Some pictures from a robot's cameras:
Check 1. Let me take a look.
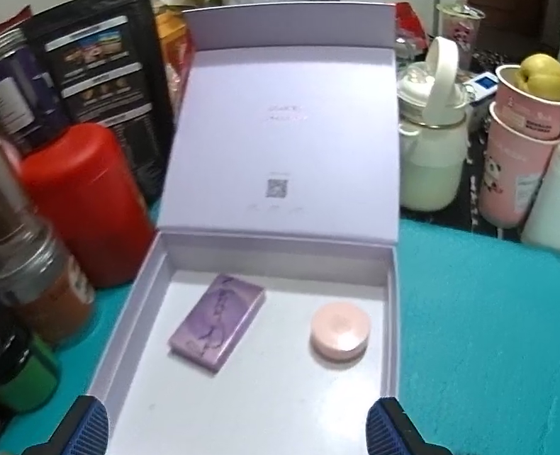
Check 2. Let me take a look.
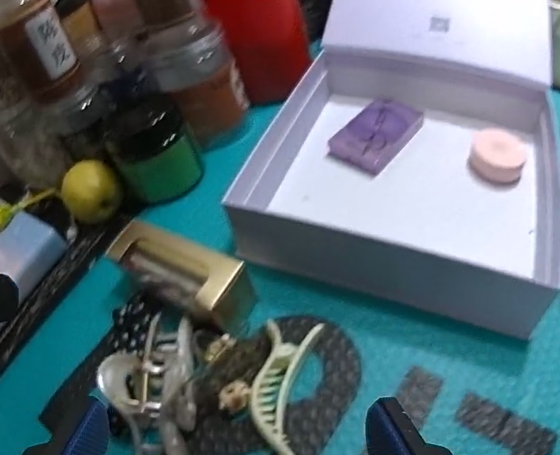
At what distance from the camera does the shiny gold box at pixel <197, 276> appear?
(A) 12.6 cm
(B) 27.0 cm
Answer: B
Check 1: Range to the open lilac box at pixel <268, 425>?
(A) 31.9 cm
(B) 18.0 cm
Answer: A
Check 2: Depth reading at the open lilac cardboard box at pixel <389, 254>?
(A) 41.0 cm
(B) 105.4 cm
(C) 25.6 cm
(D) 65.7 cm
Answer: C
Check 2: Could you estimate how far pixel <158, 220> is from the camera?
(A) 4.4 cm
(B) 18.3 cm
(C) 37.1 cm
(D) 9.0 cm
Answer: C
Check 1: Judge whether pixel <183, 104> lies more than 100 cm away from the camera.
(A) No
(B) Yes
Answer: A
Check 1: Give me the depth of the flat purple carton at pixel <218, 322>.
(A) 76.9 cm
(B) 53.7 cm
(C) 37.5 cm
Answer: C
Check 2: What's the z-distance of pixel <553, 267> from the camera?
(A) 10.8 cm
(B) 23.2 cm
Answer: B
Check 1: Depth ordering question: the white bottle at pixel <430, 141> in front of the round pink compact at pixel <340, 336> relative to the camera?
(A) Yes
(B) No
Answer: B
